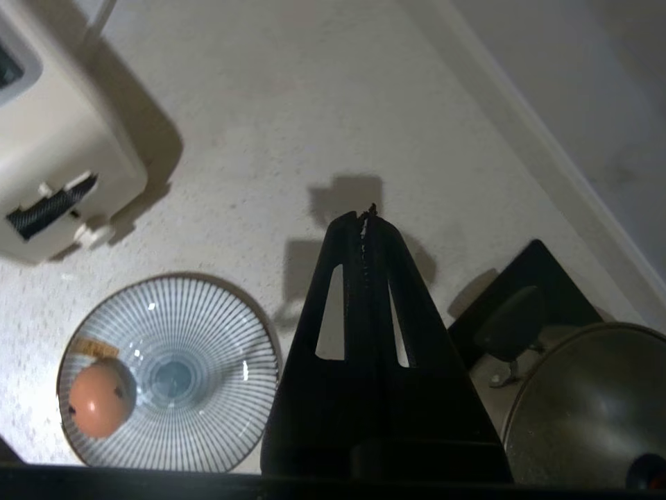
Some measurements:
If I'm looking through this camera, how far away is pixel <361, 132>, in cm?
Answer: Roughly 44.6 centimetres from the viewpoint.
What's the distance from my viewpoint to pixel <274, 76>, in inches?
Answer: About 17.6 inches from the camera.
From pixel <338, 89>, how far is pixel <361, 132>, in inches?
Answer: I get 2.0 inches.
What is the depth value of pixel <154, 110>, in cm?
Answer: About 42.3 centimetres.
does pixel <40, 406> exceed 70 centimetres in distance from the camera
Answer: no
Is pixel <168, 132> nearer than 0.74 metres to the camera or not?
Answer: yes
